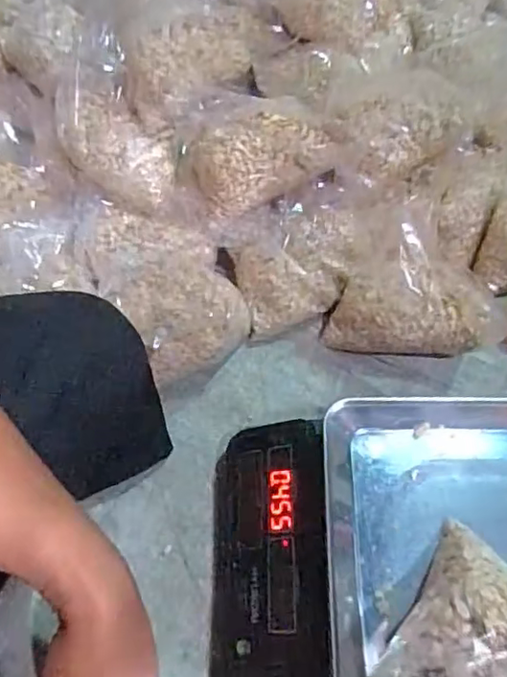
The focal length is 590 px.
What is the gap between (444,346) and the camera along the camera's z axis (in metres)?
0.578

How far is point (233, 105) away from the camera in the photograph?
1.785 ft

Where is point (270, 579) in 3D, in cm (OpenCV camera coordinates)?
(1.5, 19.6, 47.7)

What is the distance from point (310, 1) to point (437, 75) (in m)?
0.153

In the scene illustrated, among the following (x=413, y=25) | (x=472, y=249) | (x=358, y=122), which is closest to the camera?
(x=358, y=122)

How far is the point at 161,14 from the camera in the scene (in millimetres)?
596

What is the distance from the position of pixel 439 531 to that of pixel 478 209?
34.5 centimetres

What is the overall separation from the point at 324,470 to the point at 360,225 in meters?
0.275

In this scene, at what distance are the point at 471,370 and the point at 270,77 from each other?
36.9cm

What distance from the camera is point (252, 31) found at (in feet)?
1.953

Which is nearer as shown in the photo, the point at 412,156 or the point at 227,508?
the point at 227,508

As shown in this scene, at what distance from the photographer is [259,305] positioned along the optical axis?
610mm

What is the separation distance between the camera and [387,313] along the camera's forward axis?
0.575 m

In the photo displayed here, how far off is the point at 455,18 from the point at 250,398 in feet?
1.609

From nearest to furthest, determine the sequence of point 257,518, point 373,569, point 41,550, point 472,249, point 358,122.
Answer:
point 41,550
point 373,569
point 257,518
point 358,122
point 472,249

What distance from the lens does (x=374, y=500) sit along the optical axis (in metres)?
0.461

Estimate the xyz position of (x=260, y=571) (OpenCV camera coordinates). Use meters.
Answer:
(0.006, 0.192, 0.485)

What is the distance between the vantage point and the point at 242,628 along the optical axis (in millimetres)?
477

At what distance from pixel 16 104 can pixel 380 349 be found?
19.52 inches

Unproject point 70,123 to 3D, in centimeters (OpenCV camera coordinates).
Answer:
(-18.9, -22.3, 61.5)

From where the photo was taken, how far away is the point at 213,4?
1.989 ft

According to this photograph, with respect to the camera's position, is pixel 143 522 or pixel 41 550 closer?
pixel 41 550

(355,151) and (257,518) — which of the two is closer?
(257,518)
